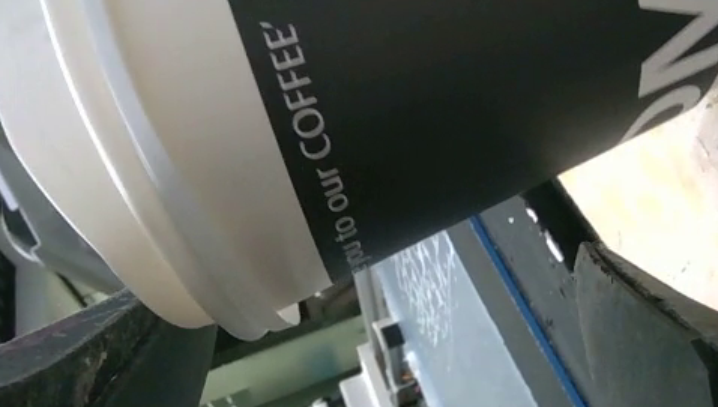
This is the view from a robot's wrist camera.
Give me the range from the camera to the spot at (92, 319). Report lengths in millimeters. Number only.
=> 104
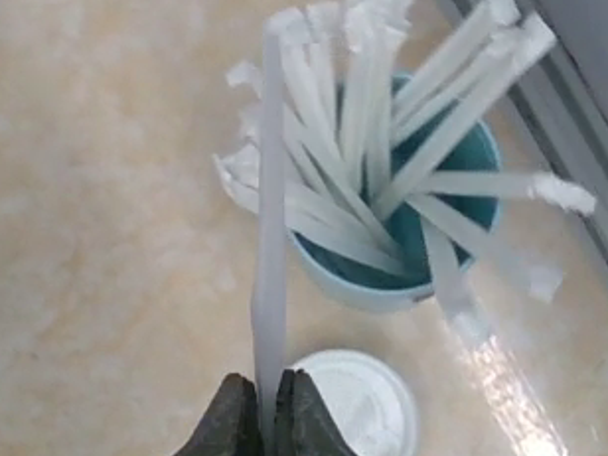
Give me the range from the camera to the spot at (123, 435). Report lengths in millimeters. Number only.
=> 539
